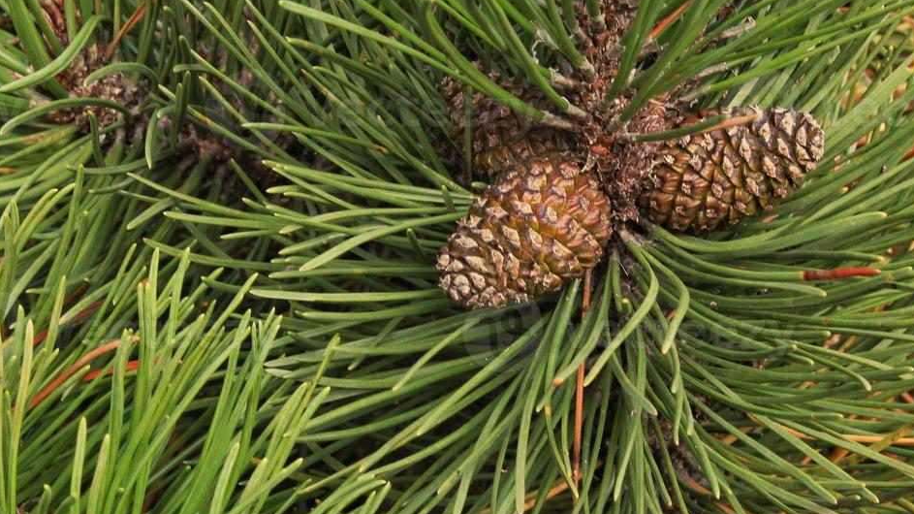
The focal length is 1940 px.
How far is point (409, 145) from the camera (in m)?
0.504
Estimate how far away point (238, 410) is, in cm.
44.5
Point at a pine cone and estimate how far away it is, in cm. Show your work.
Position in the image: (733, 168)
Opposite edges: (643, 208), (819, 127)
Size in the image = sqrt((819 - 643)^2 + (208 - 127)^2) = 194 px
Physical size: about 4.8 cm
Distance = focal length * physical size / size in the image = 1940 * 4.8 / 194 = 48.0 cm
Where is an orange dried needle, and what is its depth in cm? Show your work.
Position in the image: (77, 369)
Opposite edges: (26, 406), (139, 336)
Size in the image = sqrt((139 - 26)^2 + (406 - 336)^2) = 133 px
Physical size: about 3.2 cm
Distance = focal length * physical size / size in the image = 1940 * 3.2 / 133 = 46.7 cm
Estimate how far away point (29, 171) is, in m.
0.531
